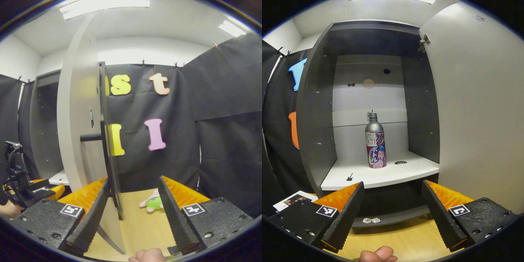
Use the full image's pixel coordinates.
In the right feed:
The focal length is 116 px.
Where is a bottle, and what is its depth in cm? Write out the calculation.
Location: (375, 142)
Endpoints: (364, 140), (384, 138)
Apparent span = √((384 − 364)² + (140 − 138)²) = 20 px
Real span ≈ 6.0 cm
Distance = focal length × real span ÷ apparent span = 116 × 6.0 ÷ 20 = 34.8 cm
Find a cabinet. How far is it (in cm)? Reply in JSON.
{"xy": [316, 120], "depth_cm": 26.3}
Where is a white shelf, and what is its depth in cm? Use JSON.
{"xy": [382, 174], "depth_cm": 30.8}
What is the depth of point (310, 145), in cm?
21.3
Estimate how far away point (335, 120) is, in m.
0.451
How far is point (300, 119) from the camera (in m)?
0.176
